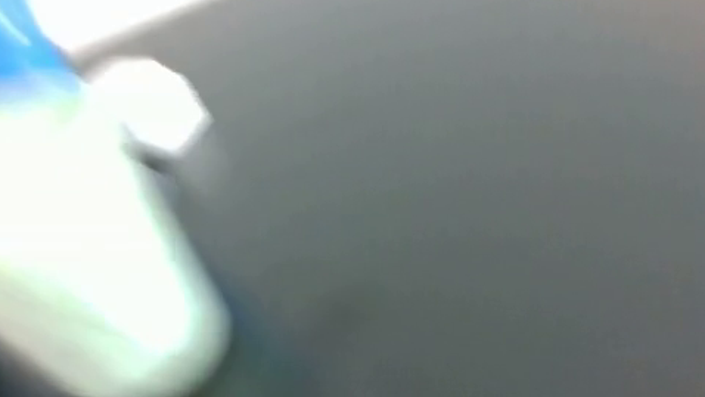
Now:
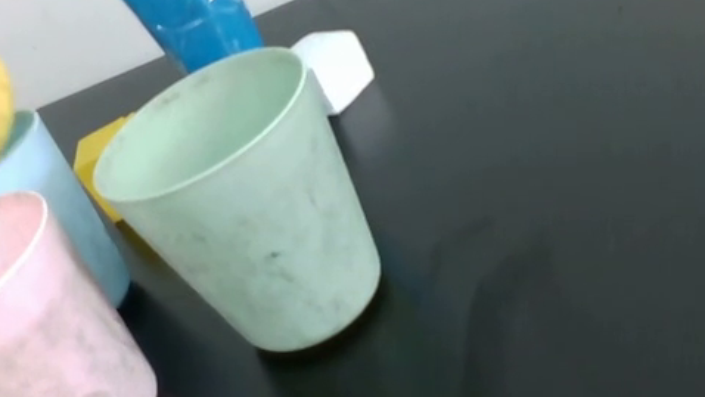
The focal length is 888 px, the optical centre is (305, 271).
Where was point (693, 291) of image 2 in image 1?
[520, 322]
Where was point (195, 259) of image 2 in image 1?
[29, 326]
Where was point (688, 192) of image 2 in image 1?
[513, 225]
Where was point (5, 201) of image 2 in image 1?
out of view
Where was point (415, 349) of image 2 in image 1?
out of view
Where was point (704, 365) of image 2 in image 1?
[531, 395]
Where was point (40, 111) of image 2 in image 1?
out of view
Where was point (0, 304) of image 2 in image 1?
out of view
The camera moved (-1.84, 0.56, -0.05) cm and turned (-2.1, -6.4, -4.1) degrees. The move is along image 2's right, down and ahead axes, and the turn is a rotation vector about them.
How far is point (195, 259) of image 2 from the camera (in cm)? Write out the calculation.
Same point in image 1: (29, 326)
Lens distortion: small
With the camera's turn undone = (29, 326) rotated by (2.1, 6.4, 4.1) degrees = (133, 277)
Parallax in x = 133 − 195 = -62 px
Pixels from centre = 133 − 305 = -172 px
Depth = (focal length × move right − pixels from centre × move ahead) / parallax = (888 × (-1.84) − (-172) × (-0.05)) / (-62) = (-1633.92 − 8.6) / (-62) = -1642.52 / (-62) = 26.5 cm
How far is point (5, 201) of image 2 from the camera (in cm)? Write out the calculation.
Same point in image 1: out of view, so can't triangulate
Depth ≈ 31.1 cm
